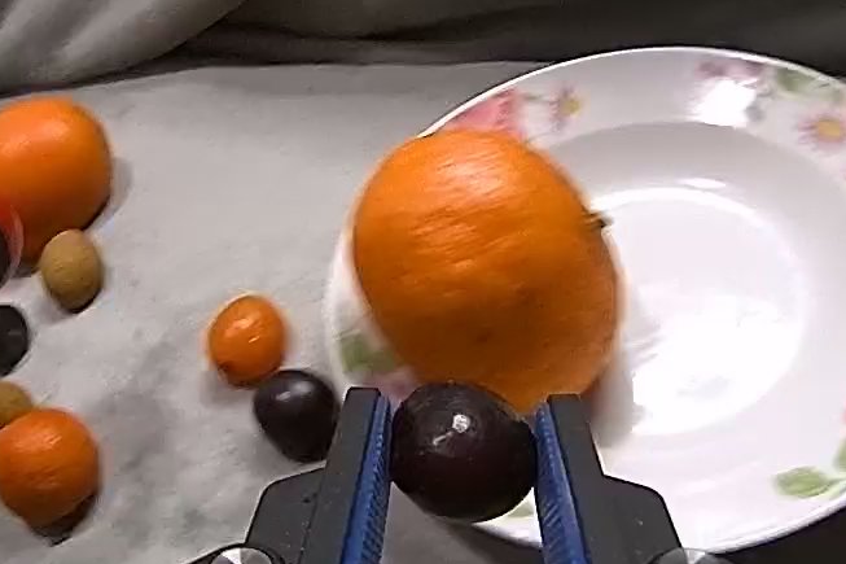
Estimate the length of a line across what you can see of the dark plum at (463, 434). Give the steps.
True span ≈ 2.1 cm
Edge pixels: (463, 385), (463, 521)
Span in the image = 521 − 385 = 136 px
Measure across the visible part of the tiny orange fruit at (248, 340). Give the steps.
True span ≈ 2.8 cm
Edge pixels: (212, 367), (284, 314)
Span in the image = √((284 − 212)² + (367 − 314)²) = 89 px
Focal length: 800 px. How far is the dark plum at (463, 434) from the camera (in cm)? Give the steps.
Depth = focal length × true span ÷ span in the image = 800 × 2.1 ÷ 136 = 12.4 cm
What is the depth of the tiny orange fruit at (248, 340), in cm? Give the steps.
Depth = focal length × true span ÷ span in the image = 800 × 2.8 ÷ 89 = 25.2 cm
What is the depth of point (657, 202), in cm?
25.2
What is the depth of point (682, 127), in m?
0.260
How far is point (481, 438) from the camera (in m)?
0.114
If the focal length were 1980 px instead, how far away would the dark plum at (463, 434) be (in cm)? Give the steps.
Depth = focal length × true span ÷ span in the image = 1980 × 2.1 ÷ 136 = 30.6 cm
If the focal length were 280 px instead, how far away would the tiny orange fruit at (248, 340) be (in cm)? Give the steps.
Depth = focal length × true span ÷ span in the image = 280 × 2.8 ÷ 89 = 8.8 cm
